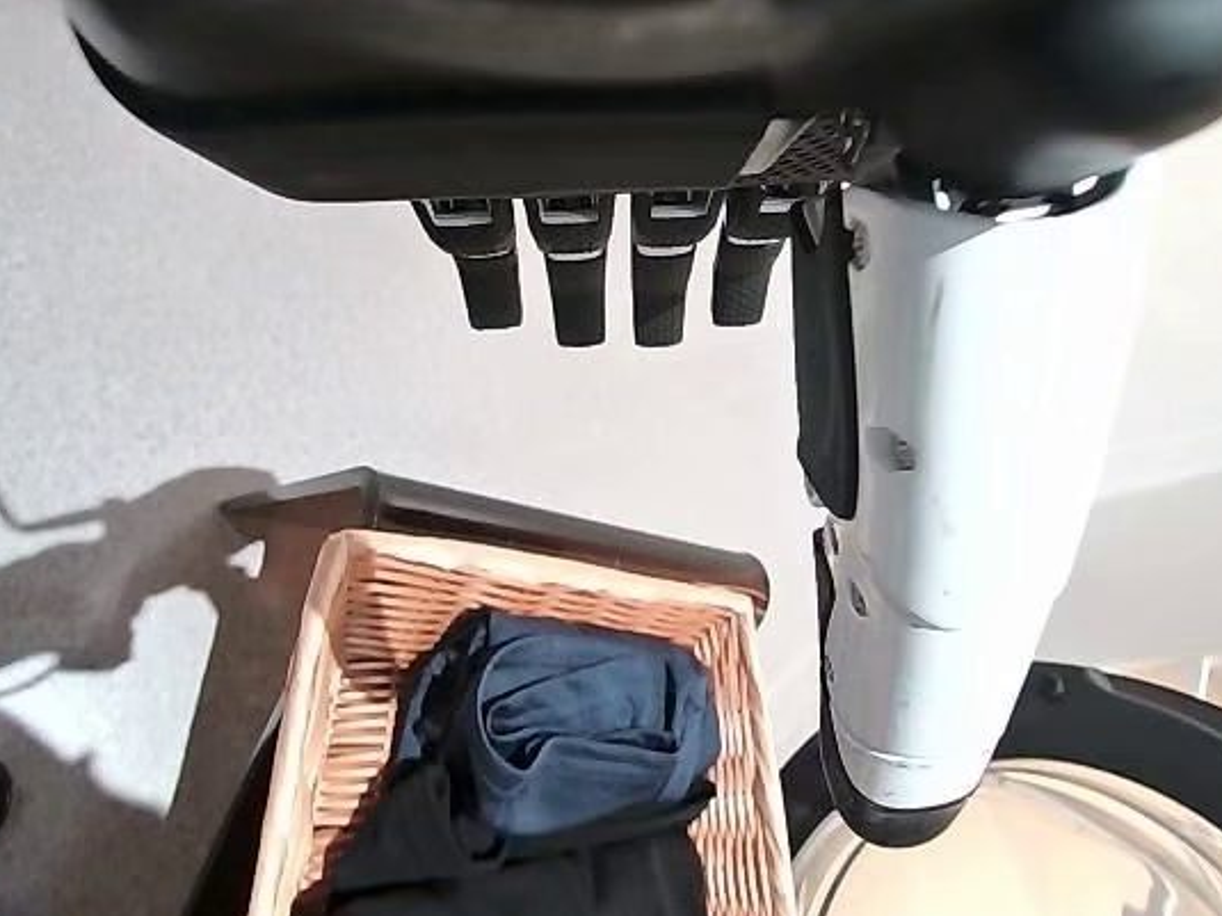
* **the basket at pixel x=384, y=595 depth (cm):** 29.2
* **the cloth at pixel x=574, y=725 depth value (cm):** 28.8
* **estimated 3D distance, the cloth at pixel x=574, y=725 to the basket at pixel x=384, y=595 (cm):** 9.1
* **the cloth at pixel x=574, y=725 major axis length (cm):** 13.2
